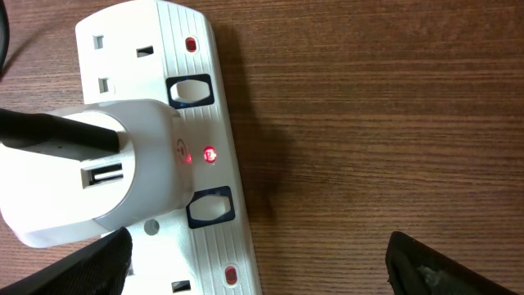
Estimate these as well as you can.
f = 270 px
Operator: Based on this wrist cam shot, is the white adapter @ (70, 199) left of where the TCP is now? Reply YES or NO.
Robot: YES.
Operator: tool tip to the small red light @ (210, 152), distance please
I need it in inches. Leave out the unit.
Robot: 1.8
